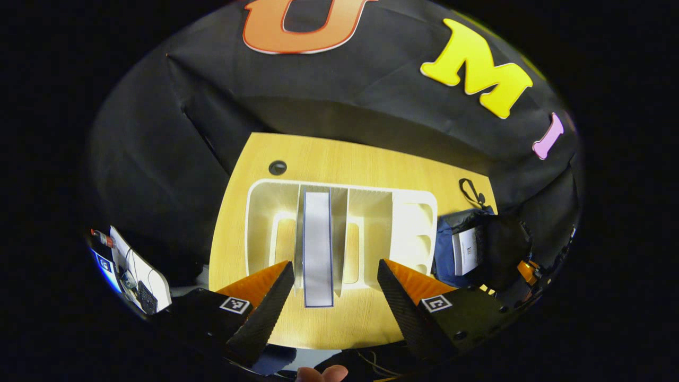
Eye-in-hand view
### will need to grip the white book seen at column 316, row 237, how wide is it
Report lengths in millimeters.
31

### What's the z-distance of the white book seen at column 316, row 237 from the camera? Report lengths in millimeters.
178

